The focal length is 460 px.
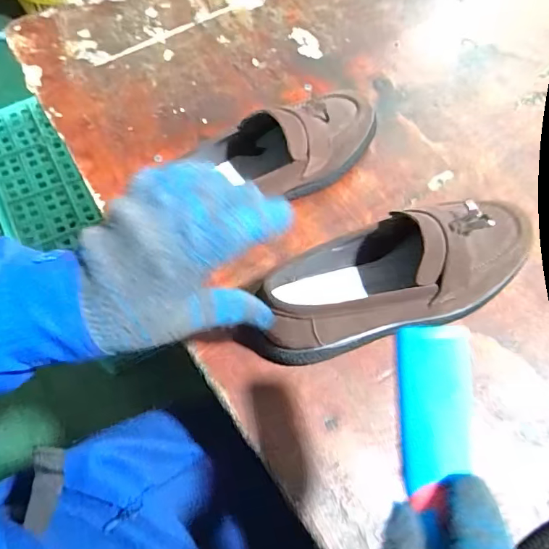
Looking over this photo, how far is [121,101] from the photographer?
1.614 ft

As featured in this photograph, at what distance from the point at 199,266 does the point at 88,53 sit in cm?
38.9

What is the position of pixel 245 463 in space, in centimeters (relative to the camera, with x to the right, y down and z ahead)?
(-4.1, 27.4, 66.0)

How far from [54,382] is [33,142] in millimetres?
492

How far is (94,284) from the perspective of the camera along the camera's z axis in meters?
0.271

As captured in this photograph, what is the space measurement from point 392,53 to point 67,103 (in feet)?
1.212

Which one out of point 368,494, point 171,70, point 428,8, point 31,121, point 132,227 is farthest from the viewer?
point 31,121

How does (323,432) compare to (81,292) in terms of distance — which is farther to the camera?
(323,432)

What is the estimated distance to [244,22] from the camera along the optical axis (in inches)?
21.60

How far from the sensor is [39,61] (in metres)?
0.515

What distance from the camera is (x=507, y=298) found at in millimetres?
402

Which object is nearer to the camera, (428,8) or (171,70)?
(171,70)

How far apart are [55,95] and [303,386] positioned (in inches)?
15.90

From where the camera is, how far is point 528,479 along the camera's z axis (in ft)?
1.135

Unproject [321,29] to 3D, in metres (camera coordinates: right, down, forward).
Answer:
(0.056, -0.293, 0.546)

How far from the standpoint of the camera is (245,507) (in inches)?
24.27

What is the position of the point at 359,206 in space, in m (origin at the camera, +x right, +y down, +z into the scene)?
(0.083, -0.066, 0.447)

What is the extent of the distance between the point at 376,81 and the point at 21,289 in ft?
1.394

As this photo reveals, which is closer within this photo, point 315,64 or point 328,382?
point 328,382

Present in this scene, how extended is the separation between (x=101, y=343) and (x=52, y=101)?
0.335m

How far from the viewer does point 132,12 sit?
1.816 feet

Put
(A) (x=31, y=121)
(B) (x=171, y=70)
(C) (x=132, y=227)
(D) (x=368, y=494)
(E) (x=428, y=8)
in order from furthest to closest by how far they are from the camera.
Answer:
(A) (x=31, y=121)
(E) (x=428, y=8)
(B) (x=171, y=70)
(D) (x=368, y=494)
(C) (x=132, y=227)

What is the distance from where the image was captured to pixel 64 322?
0.895ft
